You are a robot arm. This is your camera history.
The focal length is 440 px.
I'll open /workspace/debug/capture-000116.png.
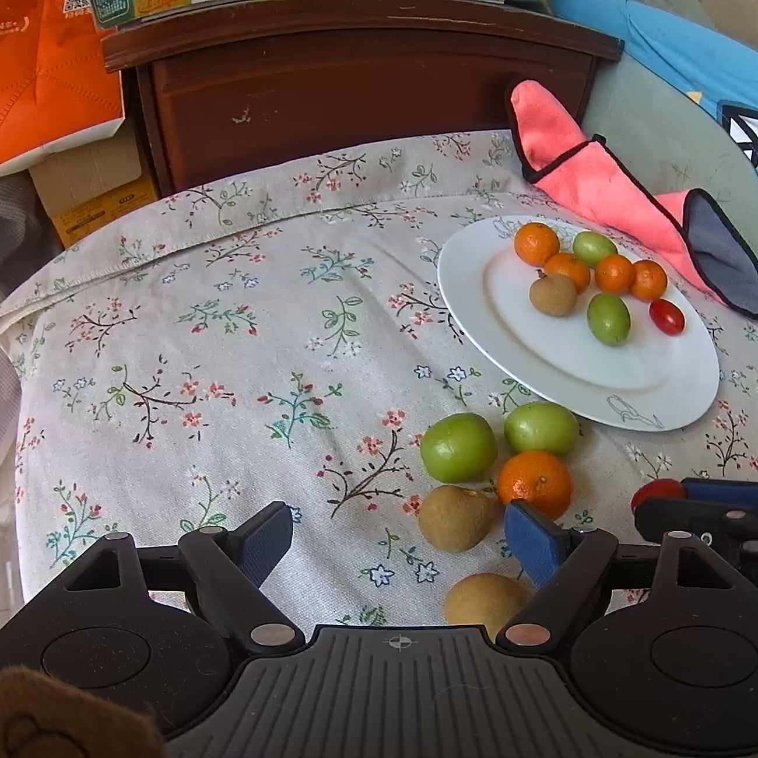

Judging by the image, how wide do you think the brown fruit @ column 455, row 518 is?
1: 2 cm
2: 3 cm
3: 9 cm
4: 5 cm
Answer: 2
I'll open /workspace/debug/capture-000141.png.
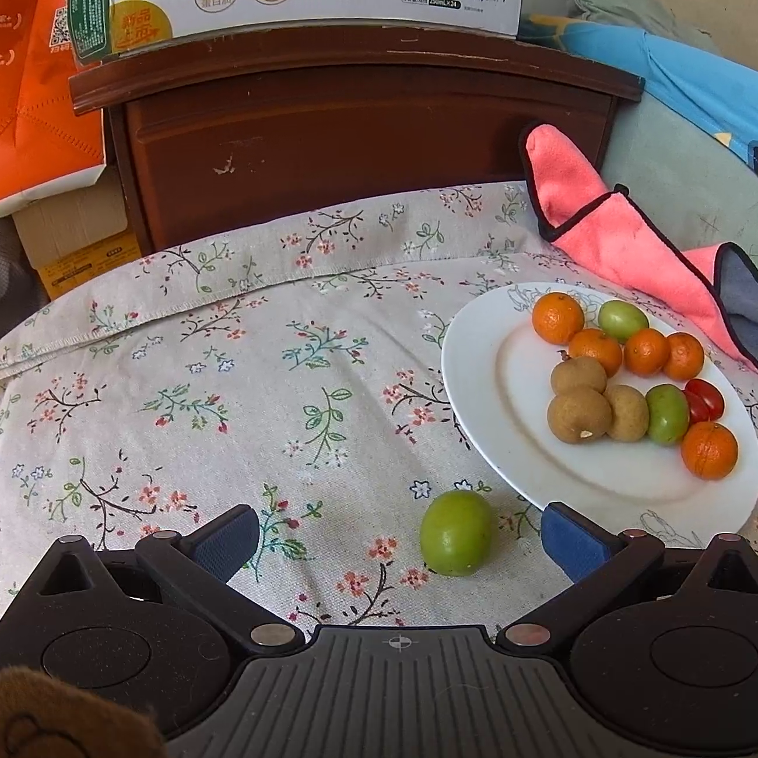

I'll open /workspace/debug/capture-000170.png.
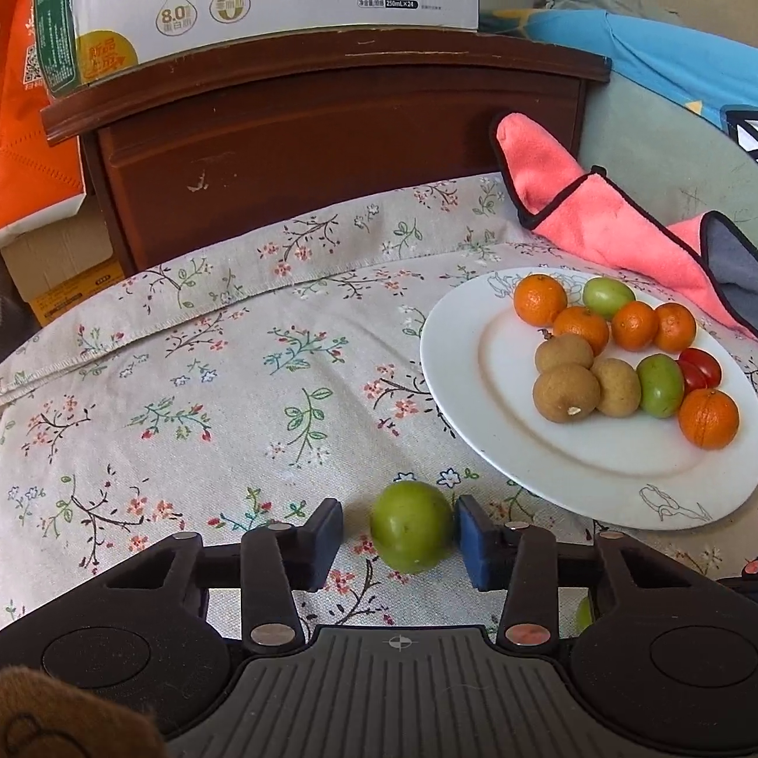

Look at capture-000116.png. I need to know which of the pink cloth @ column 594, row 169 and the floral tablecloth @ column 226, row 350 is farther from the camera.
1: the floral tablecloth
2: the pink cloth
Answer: 2
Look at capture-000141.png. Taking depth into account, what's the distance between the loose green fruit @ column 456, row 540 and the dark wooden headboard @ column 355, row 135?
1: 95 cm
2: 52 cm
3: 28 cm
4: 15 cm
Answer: 3
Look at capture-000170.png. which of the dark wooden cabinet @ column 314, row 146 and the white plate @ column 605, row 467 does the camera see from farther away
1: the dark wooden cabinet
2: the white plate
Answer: 1
